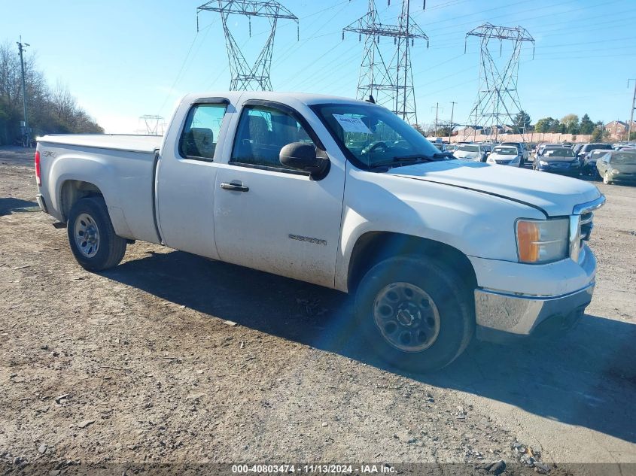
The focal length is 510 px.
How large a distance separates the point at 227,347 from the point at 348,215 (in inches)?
56.7

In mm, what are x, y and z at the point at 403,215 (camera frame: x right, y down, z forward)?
(597, -158, 3561)

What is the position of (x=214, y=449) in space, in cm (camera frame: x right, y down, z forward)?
(-57, 116, 279)

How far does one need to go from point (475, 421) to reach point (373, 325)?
1.00 m

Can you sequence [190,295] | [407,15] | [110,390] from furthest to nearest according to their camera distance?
[407,15]
[190,295]
[110,390]

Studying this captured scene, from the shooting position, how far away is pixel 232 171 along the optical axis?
4461mm

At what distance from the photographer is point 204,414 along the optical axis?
3.12 metres

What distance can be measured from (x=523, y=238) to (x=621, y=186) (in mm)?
21580

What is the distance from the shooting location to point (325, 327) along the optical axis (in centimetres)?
454

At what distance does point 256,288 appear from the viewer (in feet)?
18.0

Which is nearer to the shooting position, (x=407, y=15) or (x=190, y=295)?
(x=190, y=295)

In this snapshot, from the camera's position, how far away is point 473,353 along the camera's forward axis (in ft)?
13.5

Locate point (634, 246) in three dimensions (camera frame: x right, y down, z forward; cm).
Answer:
(525, 14, 842)

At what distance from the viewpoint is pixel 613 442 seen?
2973mm

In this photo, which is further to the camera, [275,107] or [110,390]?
[275,107]

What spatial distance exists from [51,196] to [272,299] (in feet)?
9.90

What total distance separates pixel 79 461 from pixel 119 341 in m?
1.53

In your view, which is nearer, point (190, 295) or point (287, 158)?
point (287, 158)

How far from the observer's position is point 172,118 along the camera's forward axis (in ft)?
16.6

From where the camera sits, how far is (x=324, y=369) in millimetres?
3746

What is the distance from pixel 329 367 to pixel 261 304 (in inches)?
56.4

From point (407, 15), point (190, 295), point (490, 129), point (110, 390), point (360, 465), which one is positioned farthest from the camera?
point (490, 129)

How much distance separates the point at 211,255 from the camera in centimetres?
477
